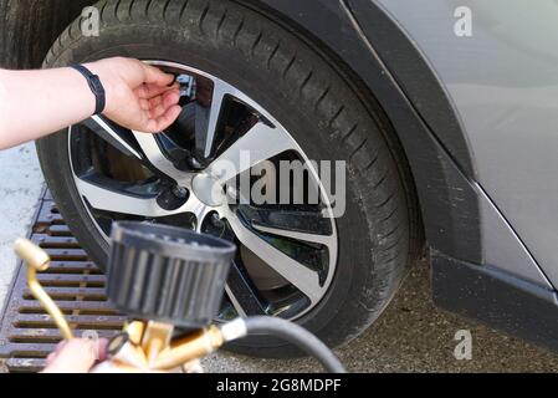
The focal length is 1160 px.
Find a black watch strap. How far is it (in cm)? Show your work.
Location: (93, 87)
Edge pixels: (81, 65), (103, 110)
Span in pixels = sqrt((103 - 81)^2 + (110 - 65)^2) = 50 px
Real span: about 6.9 cm
Distance = focal length * real span / span in pixels = 1160 * 6.9 / 50 = 160.1 cm
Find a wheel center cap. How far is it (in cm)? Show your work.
Location: (208, 190)
Edge pixels: (194, 177), (221, 203)
Span in pixels = sqrt((221 - 194)^2 + (203 - 177)^2) = 37 px
Real span: about 5.7 cm
Distance = focal length * real span / span in pixels = 1160 * 5.7 / 37 = 178.7 cm
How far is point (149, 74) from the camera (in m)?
1.69
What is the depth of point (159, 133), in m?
1.79
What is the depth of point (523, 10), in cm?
143.5
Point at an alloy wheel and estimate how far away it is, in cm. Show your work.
Location: (210, 195)
Edge pixels: (96, 116), (332, 275)
Span in pixels = sqrt((332 - 96)^2 + (275 - 116)^2) = 285 px
Real span: about 43.5 cm
Distance = focal length * real span / span in pixels = 1160 * 43.5 / 285 = 177.1 cm
